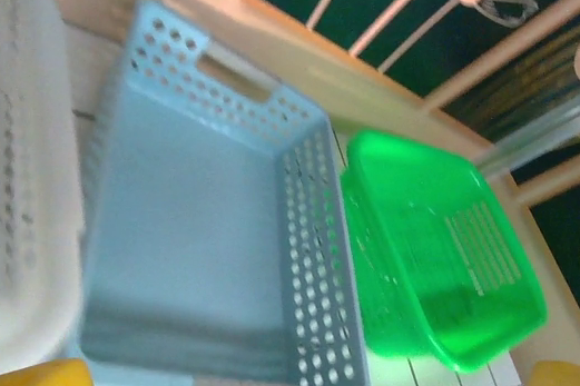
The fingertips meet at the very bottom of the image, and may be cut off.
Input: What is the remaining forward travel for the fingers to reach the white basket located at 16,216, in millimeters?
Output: 108 millimeters
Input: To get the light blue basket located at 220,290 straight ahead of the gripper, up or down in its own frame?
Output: Down
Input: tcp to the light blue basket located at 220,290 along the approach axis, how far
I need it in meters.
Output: 0.231 meters
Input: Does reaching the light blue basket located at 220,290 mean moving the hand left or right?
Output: Left
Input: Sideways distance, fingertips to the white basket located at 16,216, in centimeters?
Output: 13.1 centimeters left
